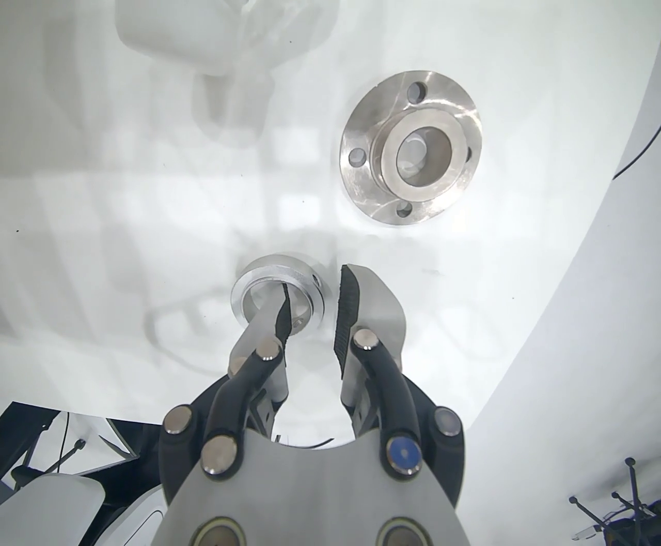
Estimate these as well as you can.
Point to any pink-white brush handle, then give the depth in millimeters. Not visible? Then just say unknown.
unknown
